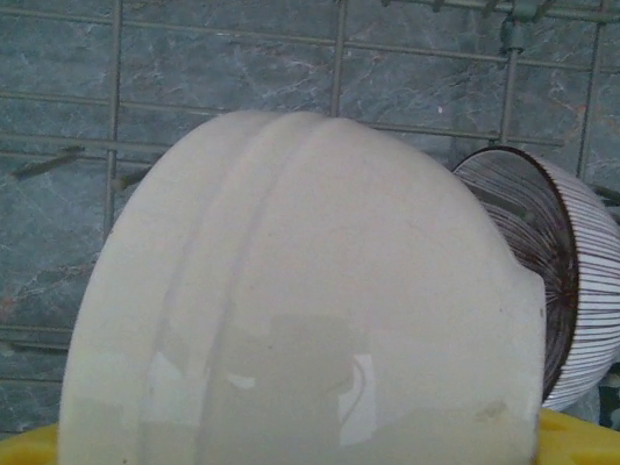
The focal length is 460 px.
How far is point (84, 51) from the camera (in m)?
0.252
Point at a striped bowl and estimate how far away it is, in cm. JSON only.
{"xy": [578, 294], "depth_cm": 13.0}
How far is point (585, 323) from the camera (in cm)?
13.2
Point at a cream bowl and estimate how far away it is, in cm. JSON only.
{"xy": [293, 329], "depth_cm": 6.0}
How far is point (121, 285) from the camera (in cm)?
6.3
